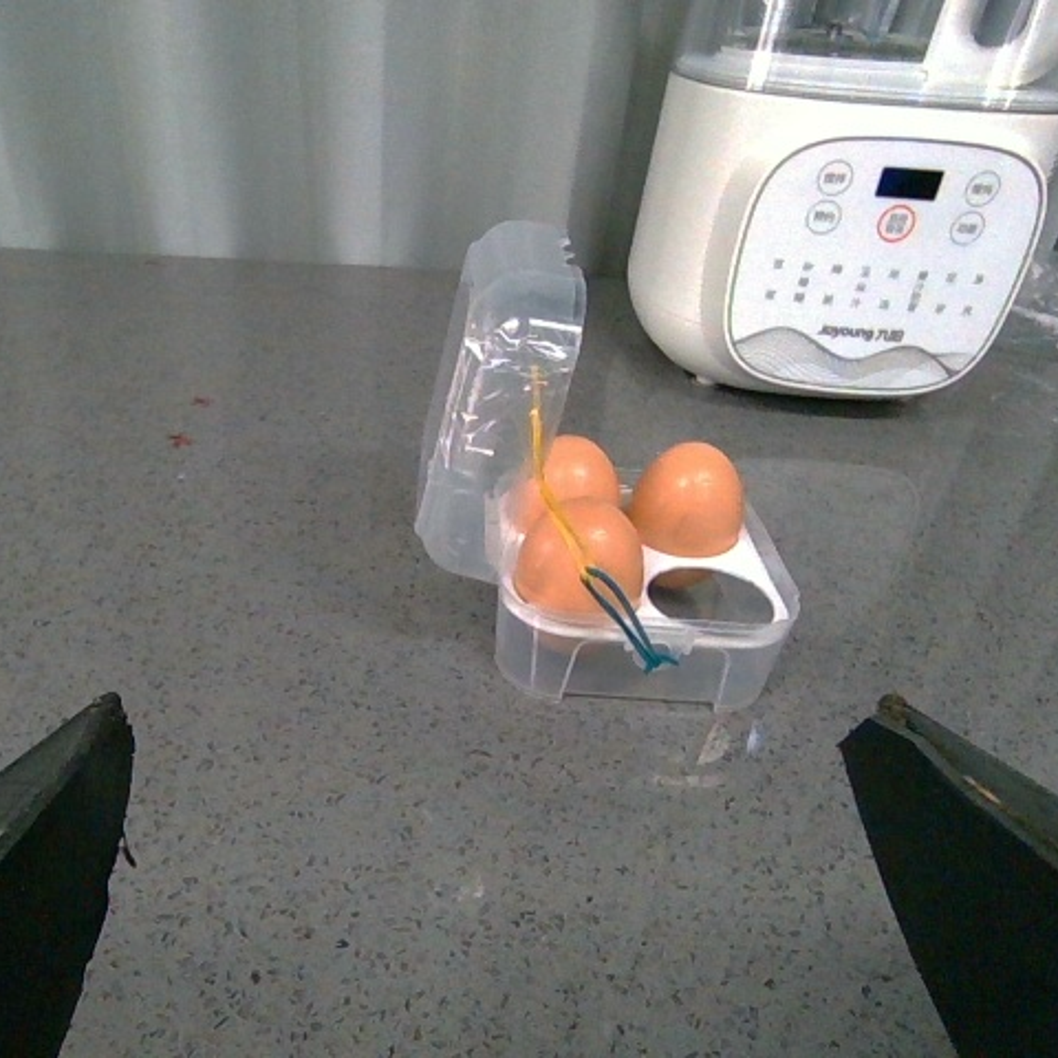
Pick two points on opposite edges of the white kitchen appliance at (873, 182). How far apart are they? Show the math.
Physical span: about 20.0 cm
Edges: (658, 140), (1041, 216)
Apparent span = sqrt((1041 - 658)^2 + (216 - 140)^2) = 390 px
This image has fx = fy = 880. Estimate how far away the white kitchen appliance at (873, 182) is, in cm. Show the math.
Distance = focal length * physical span / apparent span = 880 * 20.0 / 390 = 45.1 cm
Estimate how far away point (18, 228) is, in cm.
74.4
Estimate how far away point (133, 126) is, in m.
0.696
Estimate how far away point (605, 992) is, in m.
0.208
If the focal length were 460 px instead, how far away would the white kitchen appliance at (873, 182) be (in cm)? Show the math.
Distance = focal length * physical span / apparent span = 460 * 20.0 / 390 = 23.6 cm
